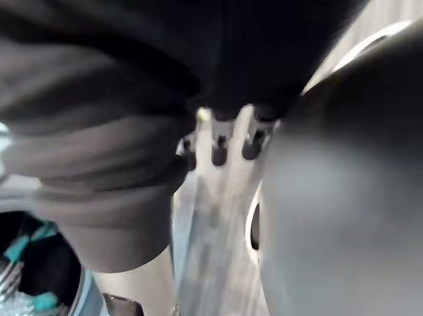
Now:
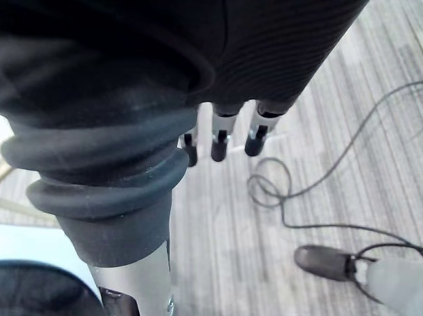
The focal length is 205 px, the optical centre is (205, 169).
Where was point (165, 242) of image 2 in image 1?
on the gripper
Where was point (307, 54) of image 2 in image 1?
on the gripper
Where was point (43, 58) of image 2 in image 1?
on the gripper
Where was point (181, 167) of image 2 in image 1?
on the gripper
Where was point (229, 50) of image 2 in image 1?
on the gripper
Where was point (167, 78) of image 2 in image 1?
on the gripper
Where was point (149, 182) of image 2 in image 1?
on the gripper
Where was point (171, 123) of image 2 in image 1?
on the gripper
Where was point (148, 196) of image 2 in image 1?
on the gripper
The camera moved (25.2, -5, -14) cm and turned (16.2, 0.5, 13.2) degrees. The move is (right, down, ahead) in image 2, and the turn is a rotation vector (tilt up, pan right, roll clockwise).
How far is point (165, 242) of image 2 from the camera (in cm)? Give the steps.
In image 1: it moves with the camera, so can't triangulate
Depth ≈ 8.4 cm
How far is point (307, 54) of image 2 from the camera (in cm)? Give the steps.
In image 1: it moves with the camera, so can't triangulate
Depth ≈ 6.5 cm
